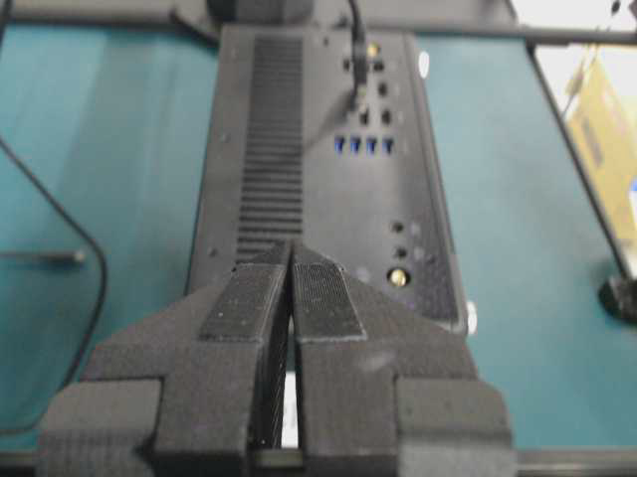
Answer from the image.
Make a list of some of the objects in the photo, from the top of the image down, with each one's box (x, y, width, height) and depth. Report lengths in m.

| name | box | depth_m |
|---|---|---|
| black cable | [348, 0, 19, 101] | 0.337 |
| metal rod | [367, 19, 270, 27] | 0.781 |
| black plastic part | [189, 26, 278, 308] | 0.325 |
| black plastic part | [351, 42, 17, 49] | 0.342 |
| metal rod | [0, 250, 86, 15] | 0.507 |
| black plastic part | [599, 276, 38, 48] | 0.513 |

